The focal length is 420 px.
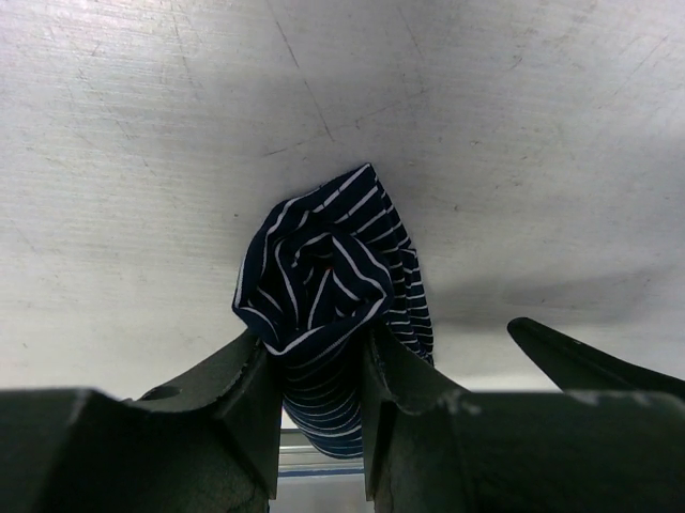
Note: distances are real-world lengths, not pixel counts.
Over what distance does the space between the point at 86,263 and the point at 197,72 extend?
82mm

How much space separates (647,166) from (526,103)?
0.053 m

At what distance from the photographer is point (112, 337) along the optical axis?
0.576ft

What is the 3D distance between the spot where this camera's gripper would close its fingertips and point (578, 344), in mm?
93

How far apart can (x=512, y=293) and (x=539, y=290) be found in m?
0.012

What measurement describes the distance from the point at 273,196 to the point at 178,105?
36 mm

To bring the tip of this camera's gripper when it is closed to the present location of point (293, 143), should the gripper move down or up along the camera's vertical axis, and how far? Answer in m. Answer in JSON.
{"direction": "up", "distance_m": 0.049}

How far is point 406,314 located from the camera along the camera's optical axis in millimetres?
155

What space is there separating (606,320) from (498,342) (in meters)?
0.052

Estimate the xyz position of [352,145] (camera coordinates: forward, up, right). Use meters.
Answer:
(0.116, 0.032, 0.003)

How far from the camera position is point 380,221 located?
0.419 ft

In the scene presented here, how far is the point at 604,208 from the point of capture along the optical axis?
0.472ft

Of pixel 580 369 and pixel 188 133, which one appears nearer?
pixel 188 133

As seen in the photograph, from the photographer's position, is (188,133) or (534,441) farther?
(188,133)

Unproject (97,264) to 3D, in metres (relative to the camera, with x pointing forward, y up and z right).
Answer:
(0.142, -0.001, -0.082)

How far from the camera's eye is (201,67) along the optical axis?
9.7 centimetres

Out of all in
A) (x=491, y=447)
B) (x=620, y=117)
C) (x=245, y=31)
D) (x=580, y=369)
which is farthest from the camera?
(x=580, y=369)

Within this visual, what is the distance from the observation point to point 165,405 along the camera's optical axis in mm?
64

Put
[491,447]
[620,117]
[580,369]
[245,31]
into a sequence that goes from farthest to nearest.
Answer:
[580,369]
[620,117]
[245,31]
[491,447]

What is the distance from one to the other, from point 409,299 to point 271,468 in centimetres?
7.9

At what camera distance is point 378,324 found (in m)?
0.117

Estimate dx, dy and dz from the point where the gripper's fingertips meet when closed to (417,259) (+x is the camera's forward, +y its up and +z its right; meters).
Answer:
(0.006, 0.018, 0.034)

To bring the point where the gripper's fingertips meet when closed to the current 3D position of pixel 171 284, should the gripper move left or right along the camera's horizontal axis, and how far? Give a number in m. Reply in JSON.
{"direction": "left", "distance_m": 0.057}

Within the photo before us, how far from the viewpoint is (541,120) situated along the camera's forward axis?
11.5 centimetres

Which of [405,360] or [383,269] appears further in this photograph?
[383,269]

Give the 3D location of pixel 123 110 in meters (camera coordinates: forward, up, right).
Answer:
(0.102, 0.037, -0.053)

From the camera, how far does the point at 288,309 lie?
4.87 inches
